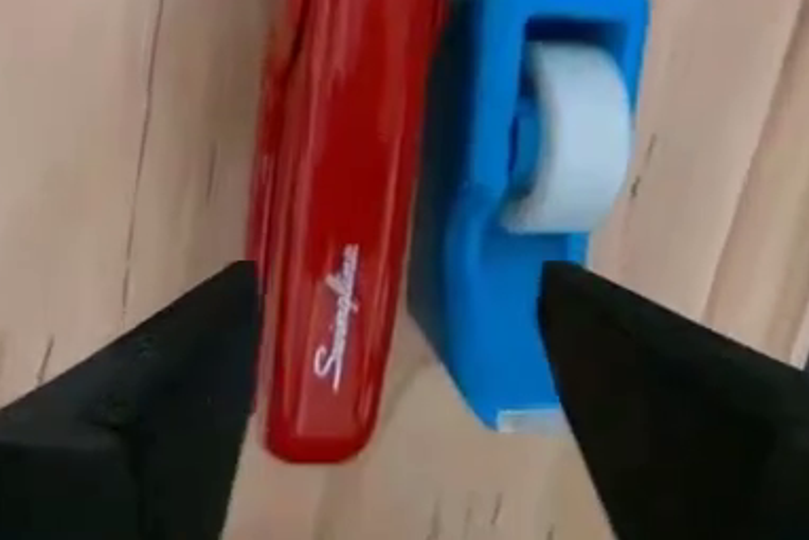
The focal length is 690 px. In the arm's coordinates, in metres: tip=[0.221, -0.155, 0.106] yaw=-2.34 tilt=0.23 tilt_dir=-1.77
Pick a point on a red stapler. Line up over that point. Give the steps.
Red stapler: at (348, 123)
Going straight down, the gripper lands at: (340, 202)
Offset right in the image ≈ 0.002 m
Offset up in the image ≈ 0.019 m
Image right, in the arm's axes = (cos(yaw), sin(yaw)) = (cos(-2.34), sin(-2.34)) = (-0.696, -0.718)
Image up, in the arm's axes = (-sin(yaw), cos(yaw)) = (0.718, -0.696)
Move = offset right × image right + offset up × image up = 0.002 × (-0.696, -0.718) + 0.019 × (0.718, -0.696) = (0.012, -0.015) m
Target = tip + move = (0.221, -0.155) + (0.012, -0.015) = (0.233, -0.170) m
Distance to move = √(0.012² + (-0.015)²) = 0.019 m
Lined up to begin with (within 0.02 m)? 0.019 < 0.02, so yes
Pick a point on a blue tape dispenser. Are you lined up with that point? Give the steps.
Blue tape dispenser: at (541, 200)
Going straight down, the gripper lands at: (340, 202)
Offset right in the image ≈ 0.051 m
Offset up in the image ≈ -0.002 m
Image right, in the arm's axes = (cos(yaw), sin(yaw)) = (cos(-2.34), sin(-2.34)) = (-0.696, -0.718)
Image up, in the arm's axes = (-sin(yaw), cos(yaw)) = (0.718, -0.696)
Move = offset right × image right + offset up × image up = 0.051 × (-0.696, -0.718) + (-0.002) × (0.718, -0.696) = (-0.037, -0.035) m
Target = tip + move = (0.221, -0.155) + (-0.037, -0.035) = (0.184, -0.190) m
Distance to move = √((-0.037)² + (-0.035)²) = 0.051 m
Lined up (within 0.02 m)? 0.051 ≥ 0.02, so no
